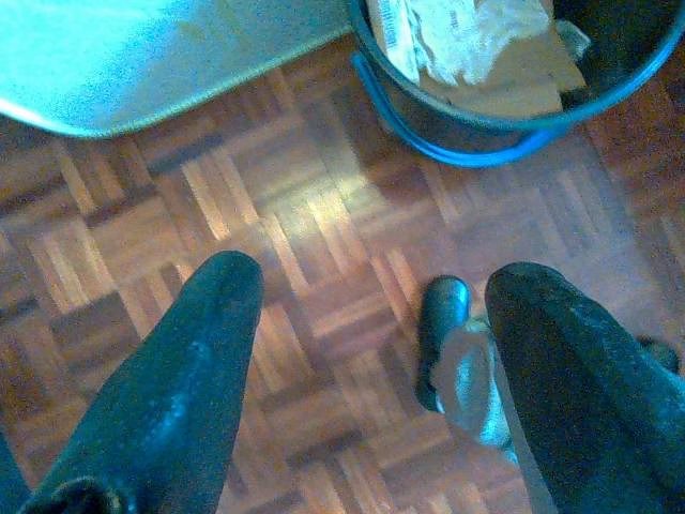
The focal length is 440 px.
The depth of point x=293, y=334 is 65.7 cm.
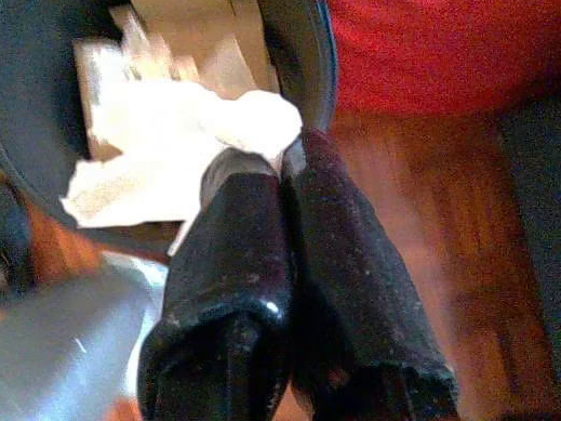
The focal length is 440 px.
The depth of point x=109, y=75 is 45.4 cm.
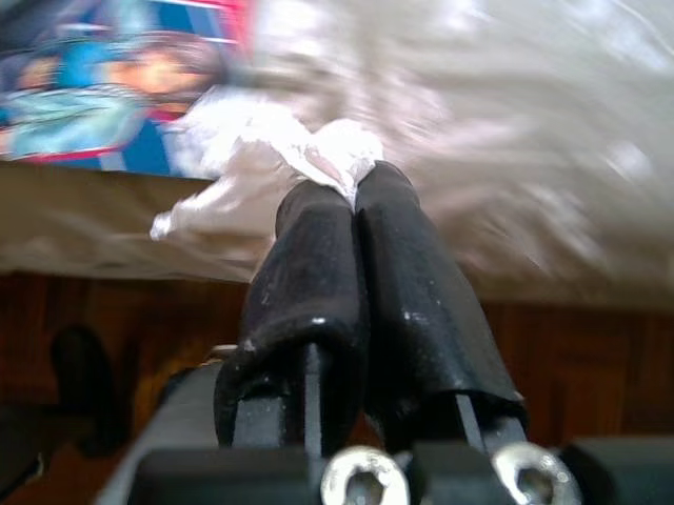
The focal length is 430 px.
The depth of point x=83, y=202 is 24.5 cm.
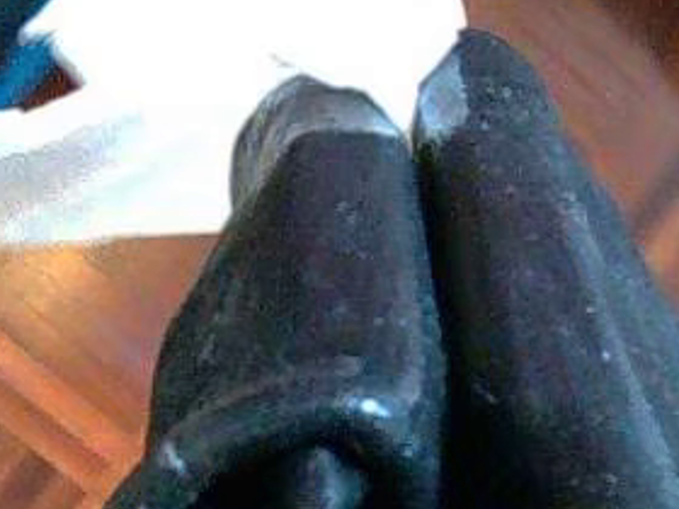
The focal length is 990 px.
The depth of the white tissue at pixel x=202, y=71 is 8.7 cm.
